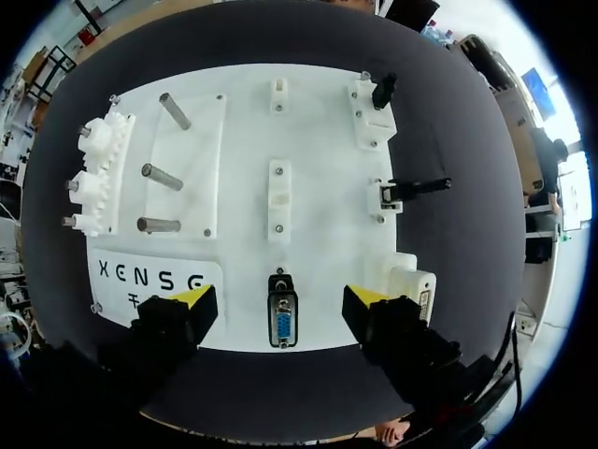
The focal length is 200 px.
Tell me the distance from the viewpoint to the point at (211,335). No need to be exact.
13 cm
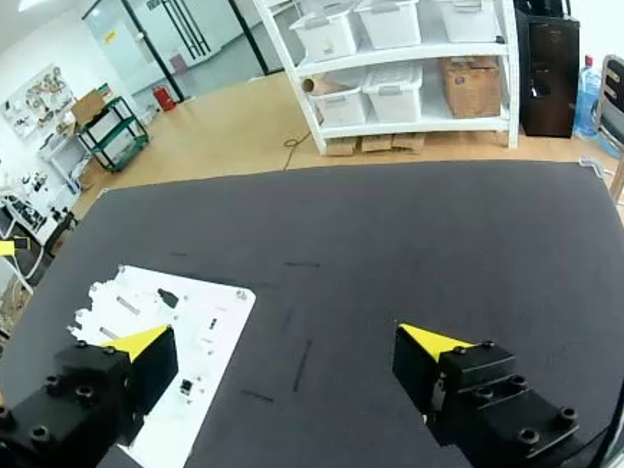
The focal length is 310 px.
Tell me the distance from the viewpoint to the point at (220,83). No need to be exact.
322 cm
